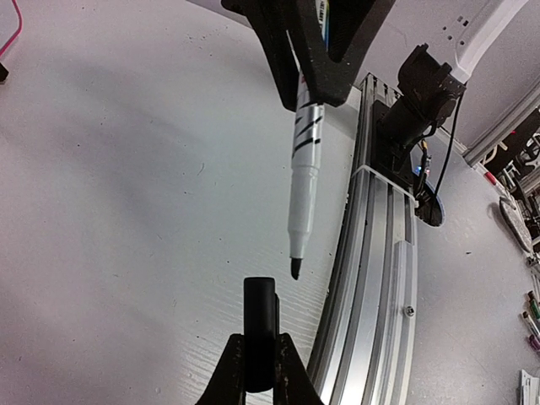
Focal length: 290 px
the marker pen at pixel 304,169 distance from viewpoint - 9 cm
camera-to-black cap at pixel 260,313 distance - 9 cm
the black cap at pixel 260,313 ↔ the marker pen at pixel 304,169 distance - 5 cm
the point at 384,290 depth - 25 cm
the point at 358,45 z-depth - 10 cm
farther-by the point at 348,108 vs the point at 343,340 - 25 cm
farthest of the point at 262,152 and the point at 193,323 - The point at 262,152
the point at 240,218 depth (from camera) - 25 cm
